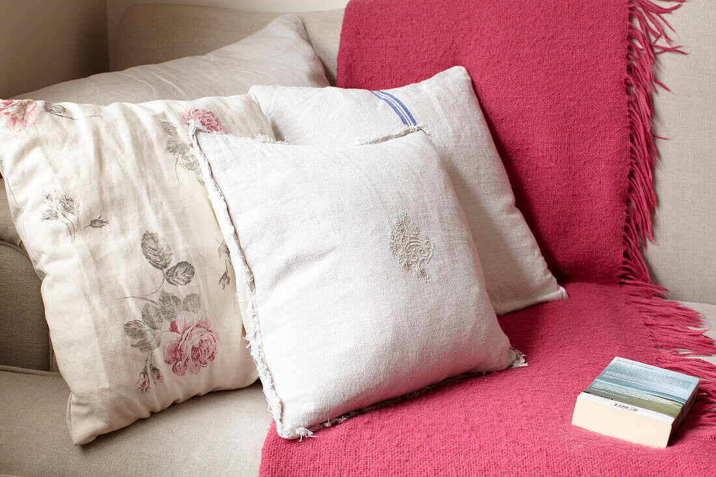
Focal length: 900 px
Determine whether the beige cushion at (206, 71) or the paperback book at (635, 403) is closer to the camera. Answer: The paperback book.
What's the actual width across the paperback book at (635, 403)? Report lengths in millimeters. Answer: 114 mm.
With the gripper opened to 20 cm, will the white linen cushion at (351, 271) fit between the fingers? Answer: No.
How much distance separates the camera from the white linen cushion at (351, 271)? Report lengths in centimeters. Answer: 128.1 cm.
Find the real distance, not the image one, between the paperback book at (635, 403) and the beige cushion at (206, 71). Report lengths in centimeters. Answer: 100.3 cm.
